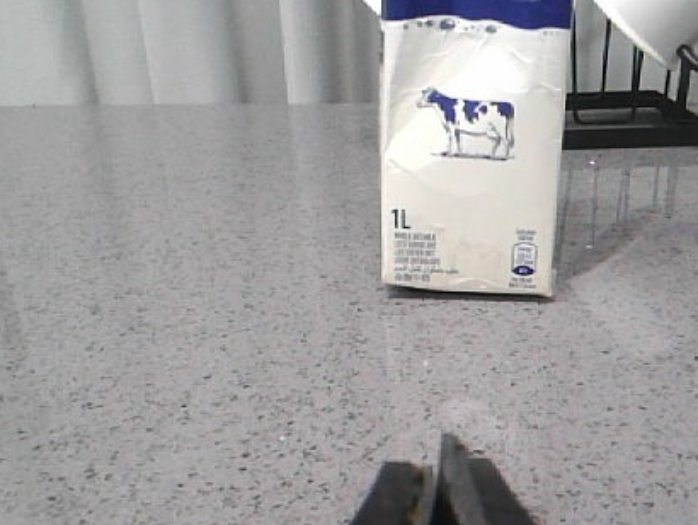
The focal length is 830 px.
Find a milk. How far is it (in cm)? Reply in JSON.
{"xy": [475, 19], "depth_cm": 31.3}
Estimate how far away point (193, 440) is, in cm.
26.9
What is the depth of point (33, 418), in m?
0.283
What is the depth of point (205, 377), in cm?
30.6
